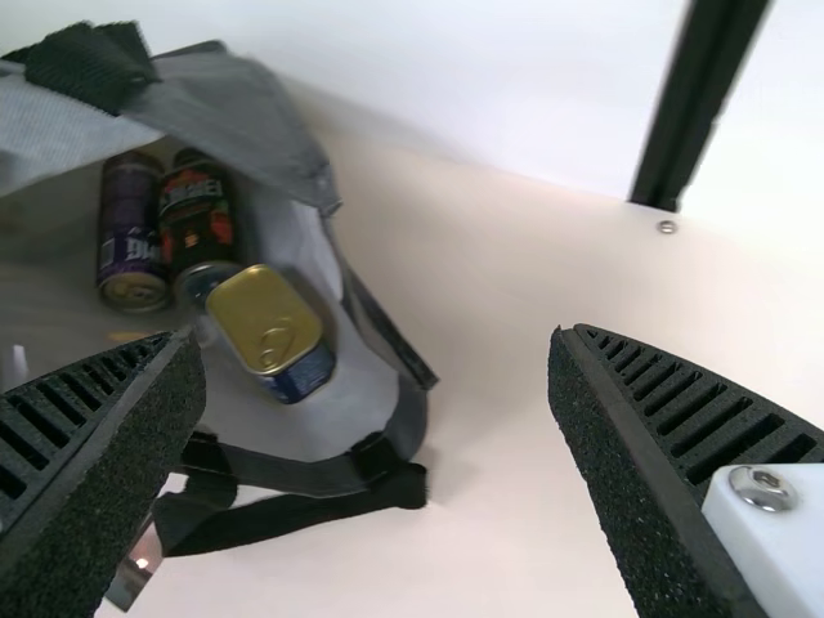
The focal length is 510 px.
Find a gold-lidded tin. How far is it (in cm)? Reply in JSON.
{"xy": [271, 327], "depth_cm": 35.1}
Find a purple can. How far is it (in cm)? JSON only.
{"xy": [133, 273], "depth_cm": 40.8}
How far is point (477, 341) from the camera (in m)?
0.378
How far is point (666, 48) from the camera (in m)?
0.324
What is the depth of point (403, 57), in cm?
42.1
